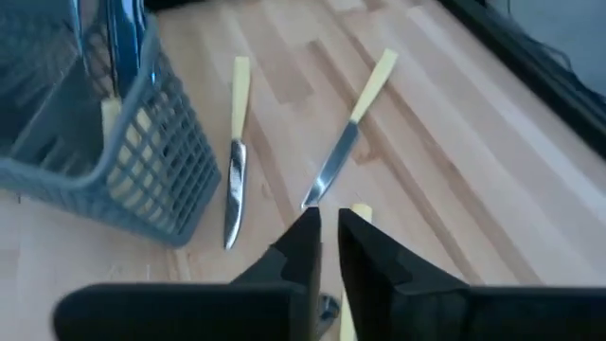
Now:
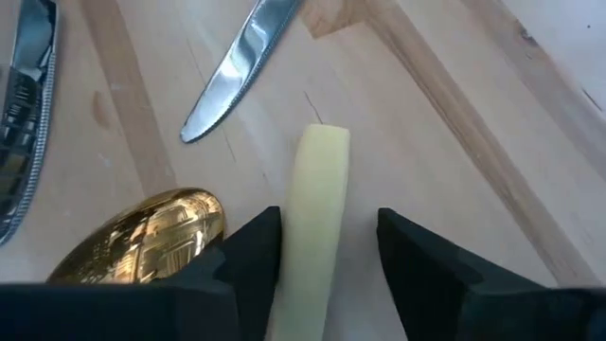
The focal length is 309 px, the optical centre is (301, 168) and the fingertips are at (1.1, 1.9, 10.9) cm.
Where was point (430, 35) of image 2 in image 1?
[409, 165]
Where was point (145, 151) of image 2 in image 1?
[285, 211]
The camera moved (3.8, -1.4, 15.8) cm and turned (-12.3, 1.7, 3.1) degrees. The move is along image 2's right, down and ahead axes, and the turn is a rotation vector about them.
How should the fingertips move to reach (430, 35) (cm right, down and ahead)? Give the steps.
In image 1: (409, 165)
Lens distortion: small
With the camera's turn undone = (409, 165) rotated by (12.3, -1.7, -3.1) degrees = (399, 92)
Shift in y = 92 - 35 = 57 px
Pixels from centre = 92 - 168 = -76 px
Depth = (focal length * move down - pixels from centre * move ahead) / shift = (309 * (-1.4) - (-76) * 15.8) / 57 = (-432.6 - (-1200.8)) / 57 = 768.2 / 57 = 13.5 cm
Right of the camera = (x - centre x) * depth / focal length = (430 - 301) * 13.5 / 309 = 5.6 cm
Down from the camera = (y - centre y) * depth / focal length = (35 - 168) * 13.5 / 309 = -5.8 cm
From the fingertips = (right, down, depth) - fingertips = (5.6, -5.8, 13.5) - (1.1, 1.9, 10.9) = (4.5, -7.7, 2.6) cm
Would the fingertips close on that exact spot? no
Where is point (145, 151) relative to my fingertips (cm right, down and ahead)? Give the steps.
In image 1: (285, 211)
Lens distortion: small
With the camera's turn undone = (285, 211) rotated by (12.3, -1.7, -3.1) degrees = (276, 145)
Shift in x = 276 - 145 = 131 px
Pixels from centre = 276 - 301 = -25 px
Depth = (focal length * move right - pixels from centre * move ahead) / shift = (309 * 3.8 - (-25) * 15.8) / 131 = (1174.2 - (-395)) / 131 = 1569.2 / 131 = 12.0 cm
Right of the camera = (x - centre x) * depth / focal length = (145 - 301) * 12.0 / 309 = -6.1 cm
Down from the camera = (y - centre y) * depth / focal length = (151 - 168) * 12.0 / 309 = -0.7 cm
From the fingertips = (right, down, depth) - fingertips = (-6.1, -0.7, 12.0) - (1.1, 1.9, 10.9) = (-7.2, -2.6, 1.1) cm
Would the fingertips close on that exact spot? no
